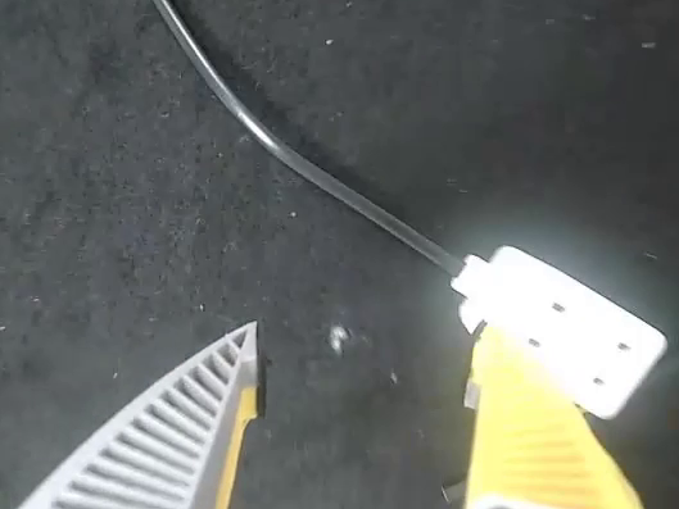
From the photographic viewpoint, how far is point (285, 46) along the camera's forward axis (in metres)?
0.165

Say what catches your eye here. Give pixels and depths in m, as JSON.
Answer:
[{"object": "socket block", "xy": [565, 326], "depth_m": 0.161}]

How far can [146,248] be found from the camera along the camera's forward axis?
17.6cm

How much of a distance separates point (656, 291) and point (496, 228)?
0.169 feet

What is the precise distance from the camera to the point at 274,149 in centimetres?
17.0

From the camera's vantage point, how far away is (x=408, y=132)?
169mm

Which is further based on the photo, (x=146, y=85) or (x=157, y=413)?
(x=146, y=85)

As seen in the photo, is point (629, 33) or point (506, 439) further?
point (629, 33)

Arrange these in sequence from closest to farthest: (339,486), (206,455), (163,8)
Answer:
(206,455) → (163,8) → (339,486)

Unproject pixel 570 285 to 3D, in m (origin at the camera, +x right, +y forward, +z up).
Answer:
(0.063, 0.162, -0.008)

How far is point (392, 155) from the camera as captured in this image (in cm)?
17.0

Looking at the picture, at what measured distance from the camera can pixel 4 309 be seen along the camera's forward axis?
180mm

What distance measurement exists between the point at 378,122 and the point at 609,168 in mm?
68

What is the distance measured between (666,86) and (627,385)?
3.30 inches

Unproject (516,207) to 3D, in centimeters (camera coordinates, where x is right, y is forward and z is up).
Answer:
(5.2, 17.3, 1.4)

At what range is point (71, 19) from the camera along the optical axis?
0.164m

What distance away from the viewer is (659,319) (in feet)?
0.586

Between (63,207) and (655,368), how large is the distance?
0.186 metres
